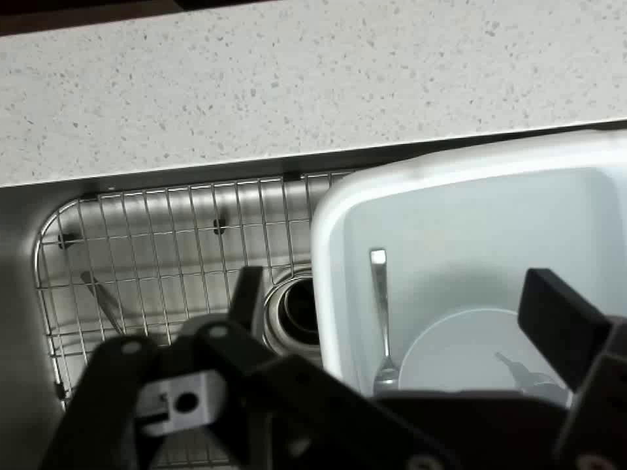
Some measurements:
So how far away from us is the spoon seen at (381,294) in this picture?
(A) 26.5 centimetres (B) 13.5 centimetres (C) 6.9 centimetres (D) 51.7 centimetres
D
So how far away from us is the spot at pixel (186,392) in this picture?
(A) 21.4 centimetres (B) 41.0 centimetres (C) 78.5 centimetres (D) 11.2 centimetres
D
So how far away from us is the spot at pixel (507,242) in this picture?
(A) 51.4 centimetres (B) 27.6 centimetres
A
